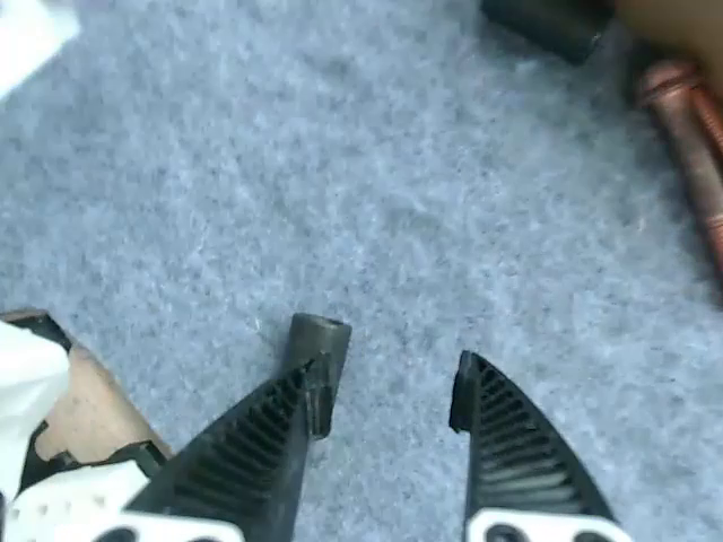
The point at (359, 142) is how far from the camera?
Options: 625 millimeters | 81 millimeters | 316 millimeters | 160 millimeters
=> 160 millimeters
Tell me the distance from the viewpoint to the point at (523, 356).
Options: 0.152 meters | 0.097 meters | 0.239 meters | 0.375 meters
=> 0.152 meters
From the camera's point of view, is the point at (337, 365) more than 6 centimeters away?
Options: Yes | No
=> Yes
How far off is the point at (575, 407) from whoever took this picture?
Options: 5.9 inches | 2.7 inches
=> 5.9 inches
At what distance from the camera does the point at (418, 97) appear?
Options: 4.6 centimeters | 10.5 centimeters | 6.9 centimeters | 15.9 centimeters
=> 15.9 centimeters
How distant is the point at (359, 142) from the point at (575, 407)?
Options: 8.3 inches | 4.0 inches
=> 4.0 inches
